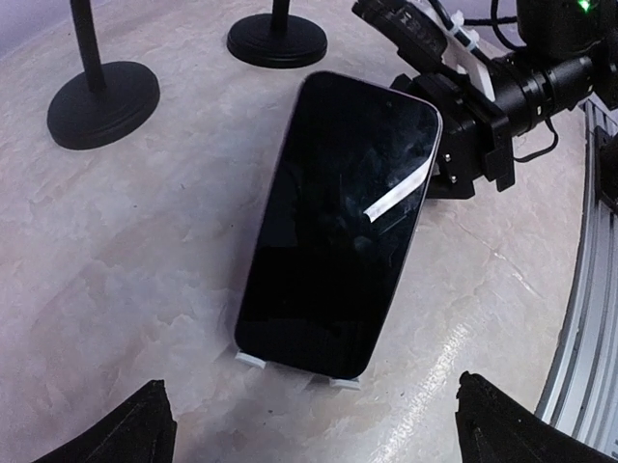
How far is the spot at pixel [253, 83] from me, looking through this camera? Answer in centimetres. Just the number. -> 30.1
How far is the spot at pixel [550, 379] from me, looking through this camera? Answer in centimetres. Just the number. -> 19.3
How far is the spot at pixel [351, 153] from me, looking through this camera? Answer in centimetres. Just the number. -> 14.8
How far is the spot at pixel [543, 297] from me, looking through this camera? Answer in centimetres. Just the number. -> 22.8
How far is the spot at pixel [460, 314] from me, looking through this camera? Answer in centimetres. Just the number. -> 21.1
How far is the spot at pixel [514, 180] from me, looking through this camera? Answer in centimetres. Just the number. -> 19.8
